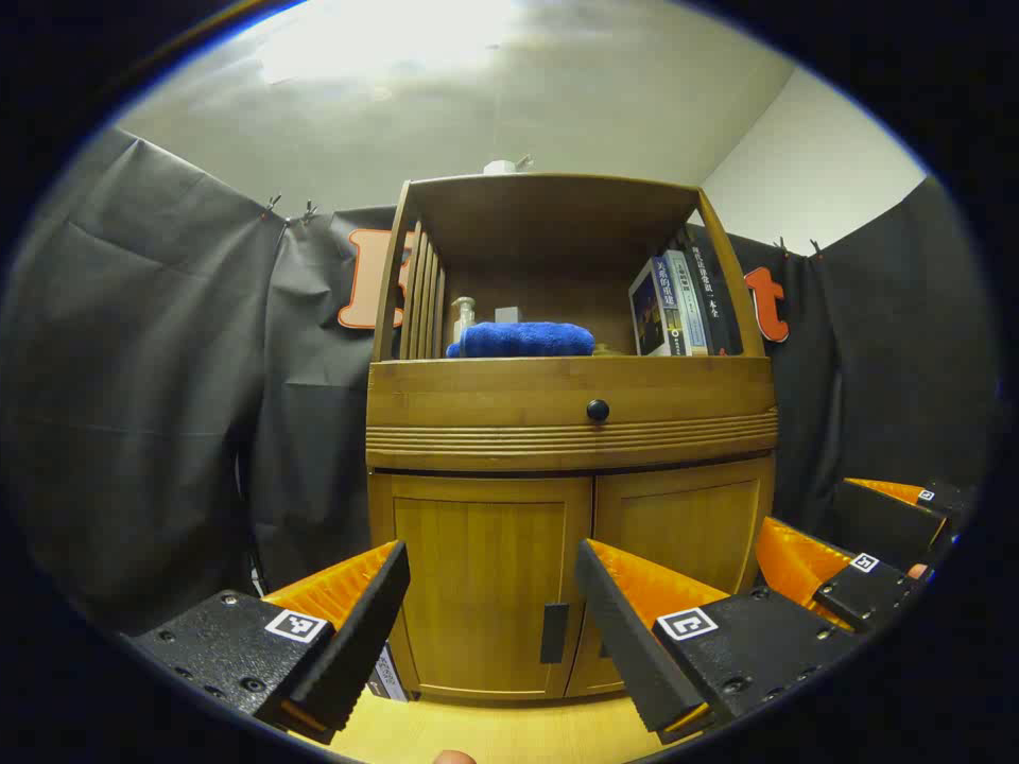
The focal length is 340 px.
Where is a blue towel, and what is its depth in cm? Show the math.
Position in the image: (523, 340)
Endpoints: (458, 340), (593, 338)
Size in the image = sqrt((593 - 458)^2 + (340 - 338)^2) = 135 px
True size ≈ 17.2 cm
Depth = focal length * true size / size in the image = 340 * 17.2 / 135 = 43.3 cm
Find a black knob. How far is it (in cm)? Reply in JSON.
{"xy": [598, 410], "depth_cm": 35.0}
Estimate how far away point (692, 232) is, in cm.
53.5
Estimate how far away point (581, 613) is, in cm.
33.2
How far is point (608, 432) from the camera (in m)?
0.358
